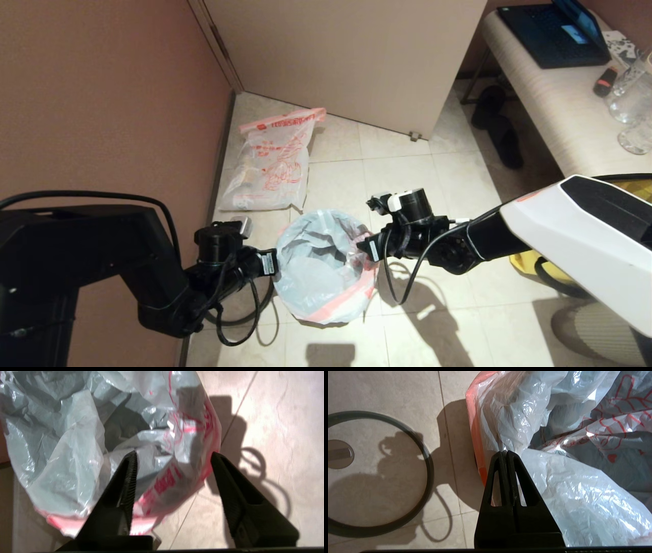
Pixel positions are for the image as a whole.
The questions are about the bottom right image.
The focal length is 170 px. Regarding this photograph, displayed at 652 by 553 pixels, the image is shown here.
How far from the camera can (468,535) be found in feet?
1.24

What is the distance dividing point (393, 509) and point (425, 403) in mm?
243

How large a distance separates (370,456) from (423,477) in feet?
0.37

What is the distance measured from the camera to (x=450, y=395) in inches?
14.71

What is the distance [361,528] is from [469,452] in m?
0.28

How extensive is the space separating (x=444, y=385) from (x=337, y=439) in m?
0.24

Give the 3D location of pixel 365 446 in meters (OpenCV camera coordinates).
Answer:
(-0.256, -0.036, 0.336)

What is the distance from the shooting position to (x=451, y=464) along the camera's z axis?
1.269 ft

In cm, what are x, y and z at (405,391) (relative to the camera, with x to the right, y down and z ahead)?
(-18.0, -15.4, 34.8)

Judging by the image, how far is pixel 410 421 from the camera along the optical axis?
35.5 cm

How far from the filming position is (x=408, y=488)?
0.37m

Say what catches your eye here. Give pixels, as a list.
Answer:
- grey ring [428, 472]

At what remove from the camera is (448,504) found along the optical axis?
39.0 cm

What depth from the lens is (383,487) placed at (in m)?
0.35

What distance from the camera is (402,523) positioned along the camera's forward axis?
14.31 inches
